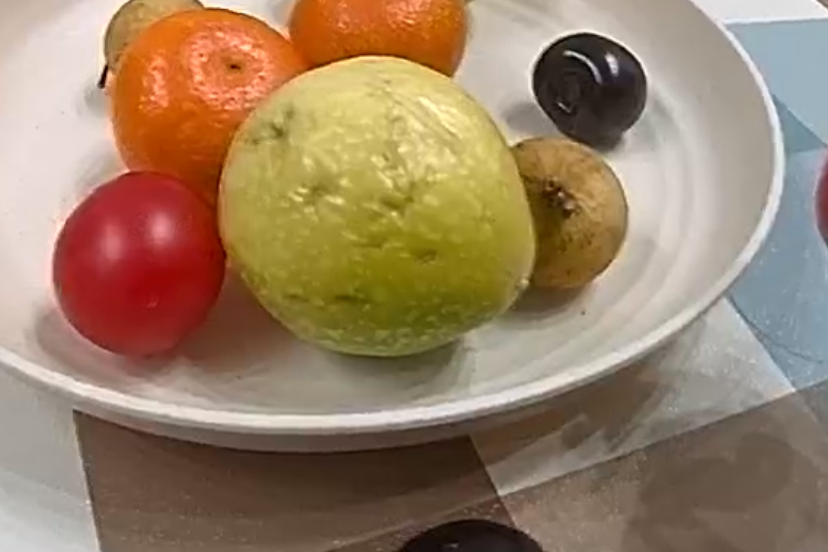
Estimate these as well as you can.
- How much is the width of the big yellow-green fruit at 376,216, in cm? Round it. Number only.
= 5
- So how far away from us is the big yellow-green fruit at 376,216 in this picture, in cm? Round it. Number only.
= 14
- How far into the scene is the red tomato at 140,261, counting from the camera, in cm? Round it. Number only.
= 15
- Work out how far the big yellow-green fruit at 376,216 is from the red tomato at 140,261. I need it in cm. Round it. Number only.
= 5
